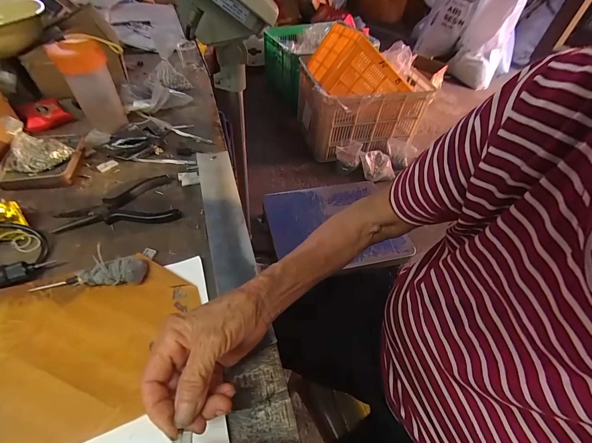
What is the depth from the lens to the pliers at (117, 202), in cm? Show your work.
Edges: (53, 233), (177, 209)
Actual span parallel to the image plane ≈ 17.5 cm
Span in pixels = sqrt((177 - 53)^2 + (233 - 209)^2) = 126 px
Focal length ≈ 290 px
Distance from the camera = focal length * actual span / span in pixels = 290 * 17.5 / 126 = 40.3 cm
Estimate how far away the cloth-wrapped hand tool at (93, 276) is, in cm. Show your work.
Edges: (30, 288), (144, 280)
Actual span parallel to the image plane ≈ 12.8 cm
Span in pixels = sqrt((144 - 30)^2 + (288 - 280)^2) = 114 px
Distance from the camera = focal length * actual span / span in pixels = 290 * 12.8 / 114 = 32.6 cm
